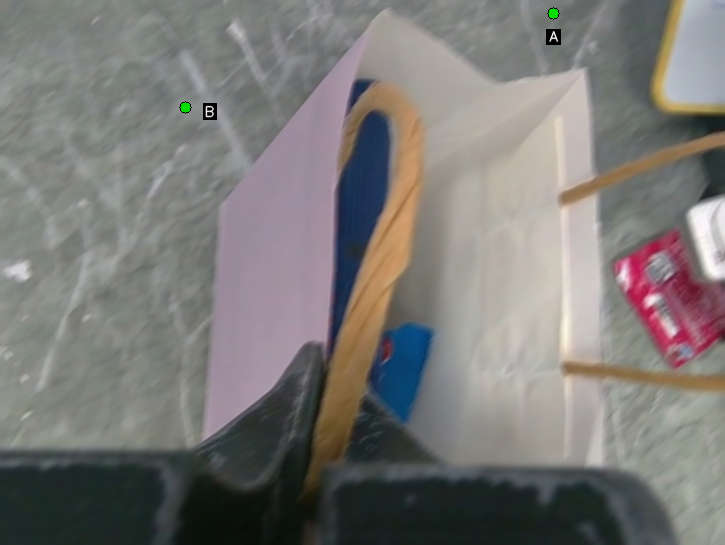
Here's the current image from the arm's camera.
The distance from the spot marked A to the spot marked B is 11.5 inches.
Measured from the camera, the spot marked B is 14.4 inches away.
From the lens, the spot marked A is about 17.7 inches away.
